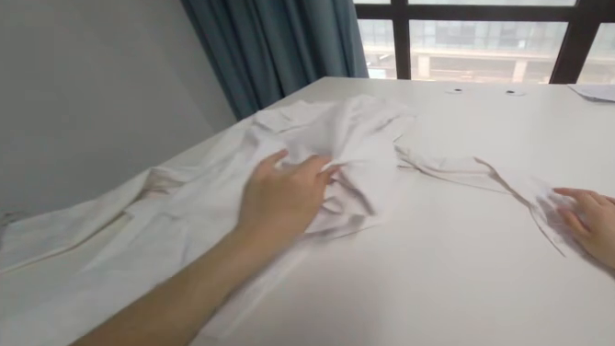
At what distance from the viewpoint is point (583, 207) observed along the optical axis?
0.25 metres

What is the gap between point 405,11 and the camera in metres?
1.16

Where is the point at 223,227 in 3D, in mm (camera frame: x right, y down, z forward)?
(-76, 73, 351)

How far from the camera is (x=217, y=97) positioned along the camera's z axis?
1573 millimetres

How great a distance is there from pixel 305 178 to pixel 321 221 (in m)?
0.08

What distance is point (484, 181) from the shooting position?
404 millimetres

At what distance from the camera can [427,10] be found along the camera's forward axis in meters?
1.15

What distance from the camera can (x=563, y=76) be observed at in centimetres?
100.0

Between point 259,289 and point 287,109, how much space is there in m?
0.45

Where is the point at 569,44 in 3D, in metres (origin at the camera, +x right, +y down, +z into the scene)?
(1.098, -0.769, 0.925)

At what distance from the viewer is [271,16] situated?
4.212 feet

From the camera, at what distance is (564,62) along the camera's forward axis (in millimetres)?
972

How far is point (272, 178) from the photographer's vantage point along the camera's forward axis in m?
0.30

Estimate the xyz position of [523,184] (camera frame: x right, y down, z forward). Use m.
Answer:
(0.320, 0.027, 0.364)
